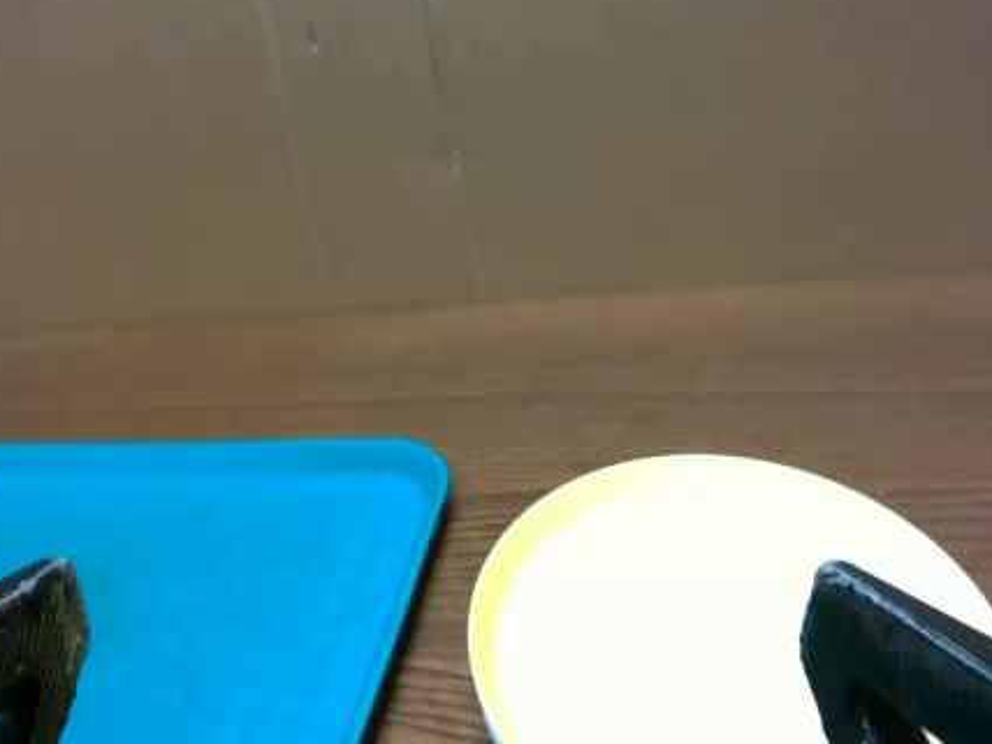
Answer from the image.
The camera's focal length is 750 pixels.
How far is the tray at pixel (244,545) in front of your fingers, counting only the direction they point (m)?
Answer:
0.249 meters
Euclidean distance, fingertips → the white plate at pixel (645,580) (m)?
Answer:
0.257 meters
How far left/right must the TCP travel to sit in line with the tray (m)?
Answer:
0.108 meters left
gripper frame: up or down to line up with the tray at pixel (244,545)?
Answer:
down
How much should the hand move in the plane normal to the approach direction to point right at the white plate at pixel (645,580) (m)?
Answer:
0.087 meters right, 0.164 meters down
